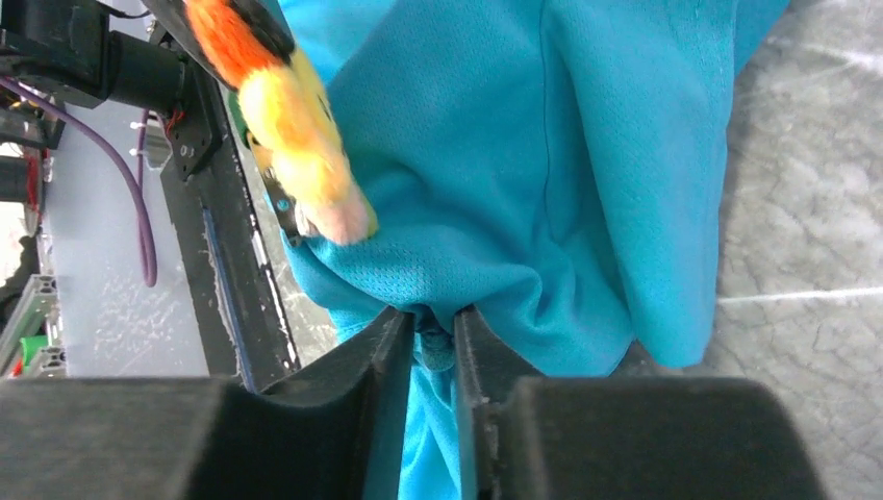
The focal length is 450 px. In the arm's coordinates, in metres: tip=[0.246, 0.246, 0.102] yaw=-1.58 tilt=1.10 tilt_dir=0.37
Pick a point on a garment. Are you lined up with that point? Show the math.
Garment: at (531, 111)
Spot straight below the gripper: (432, 304)
Gap right in the picture ≈ 0.029 m
Gap up in the picture ≈ 0.064 m
Picture right, in the arm's axes = (cos(yaw), sin(yaw)) = (cos(-1.58), sin(-1.58)) = (-0.009, -1.000)
Picture up, in the arm's axes = (-sin(yaw), cos(yaw)) = (1.000, -0.009)
Move = gap right * picture right + gap up * picture up = 0.029 * (-0.009, -1.000) + 0.064 * (1.000, -0.009) = (0.064, -0.030) m
New position = tip + move = (0.246, 0.246) + (0.064, -0.030) = (0.310, 0.216) m
Distance to move = sqrt(0.064^2 + (-0.030)^2) = 0.071 m
Lined up (within 0.02 m)? 0.071 >= 0.02, so no
